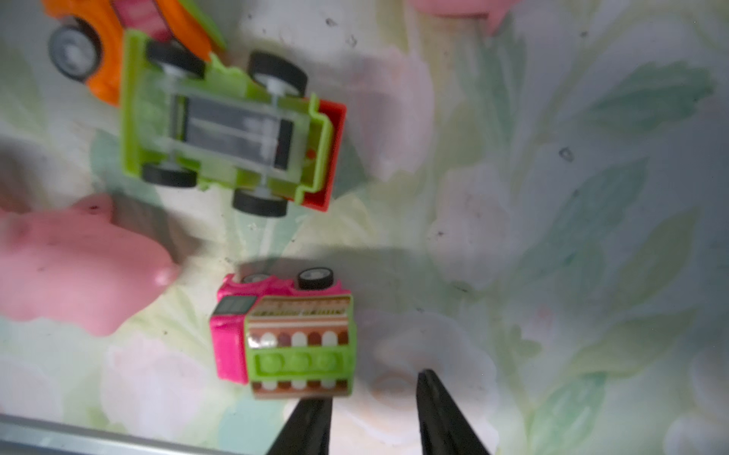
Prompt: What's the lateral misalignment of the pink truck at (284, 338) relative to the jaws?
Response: 2.4 cm left

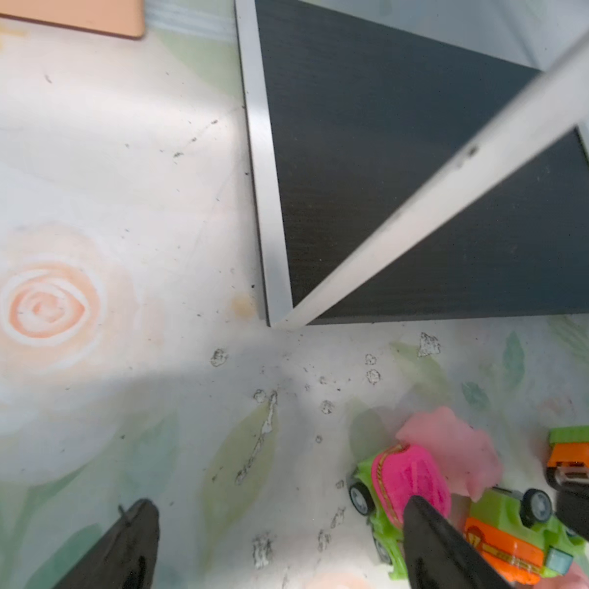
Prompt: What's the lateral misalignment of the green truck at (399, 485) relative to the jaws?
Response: 4.9 cm right

